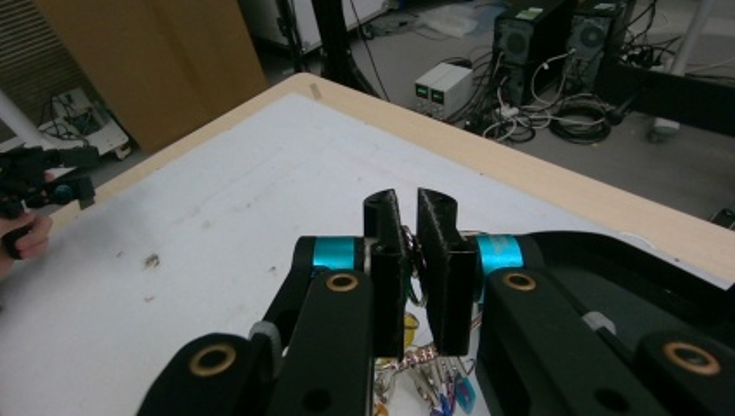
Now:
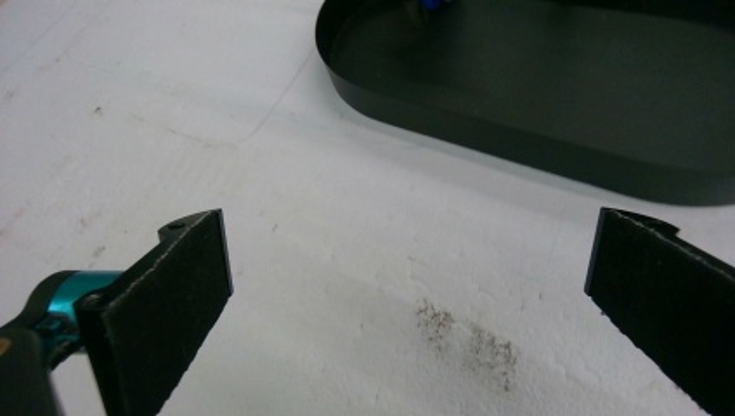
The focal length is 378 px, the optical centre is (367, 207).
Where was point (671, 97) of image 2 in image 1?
out of view
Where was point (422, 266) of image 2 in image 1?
out of view
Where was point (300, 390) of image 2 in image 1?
out of view
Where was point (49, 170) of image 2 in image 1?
[225, 313]
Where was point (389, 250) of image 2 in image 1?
out of view
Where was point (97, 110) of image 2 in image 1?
[273, 269]
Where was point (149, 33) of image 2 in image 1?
[326, 211]
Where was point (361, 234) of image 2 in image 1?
out of view
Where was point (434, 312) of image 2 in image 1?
out of view
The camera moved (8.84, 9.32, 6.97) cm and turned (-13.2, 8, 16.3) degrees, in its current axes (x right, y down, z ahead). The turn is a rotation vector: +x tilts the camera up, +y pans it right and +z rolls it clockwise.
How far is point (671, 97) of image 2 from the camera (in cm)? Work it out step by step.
Match in image 1: out of view, so can't triangulate
Depth by eye ≈ 21.0 cm
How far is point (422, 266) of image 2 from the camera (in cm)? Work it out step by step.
Match in image 1: out of view, so can't triangulate
Depth by eye ≈ 19.9 cm
